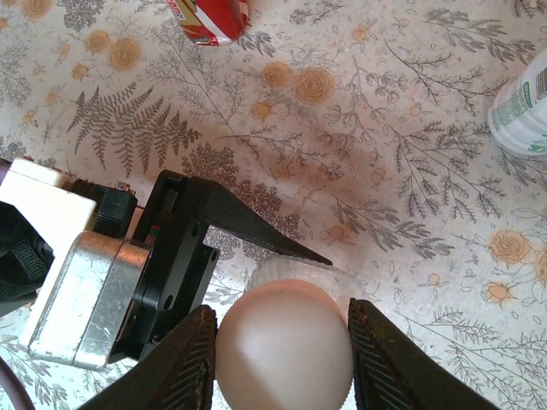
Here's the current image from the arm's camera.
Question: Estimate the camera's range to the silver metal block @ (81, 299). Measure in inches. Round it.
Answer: Roughly 4in.

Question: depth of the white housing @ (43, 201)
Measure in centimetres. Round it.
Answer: Roughly 11cm.

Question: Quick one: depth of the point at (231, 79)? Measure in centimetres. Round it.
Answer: Roughly 34cm.

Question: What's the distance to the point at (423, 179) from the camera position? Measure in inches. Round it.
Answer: Roughly 11in.

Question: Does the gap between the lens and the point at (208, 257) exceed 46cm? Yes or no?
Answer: No.

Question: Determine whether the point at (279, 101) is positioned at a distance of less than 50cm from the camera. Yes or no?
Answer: Yes.

